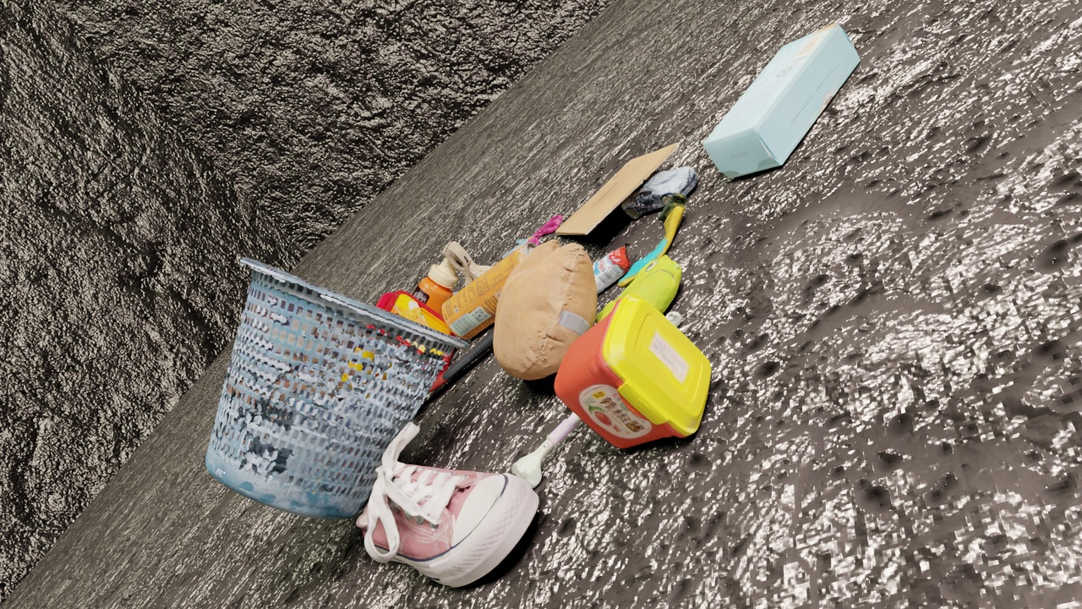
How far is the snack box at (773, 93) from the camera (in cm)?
78.7
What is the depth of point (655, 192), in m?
0.866
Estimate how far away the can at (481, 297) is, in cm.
96.7
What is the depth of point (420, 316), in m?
0.938
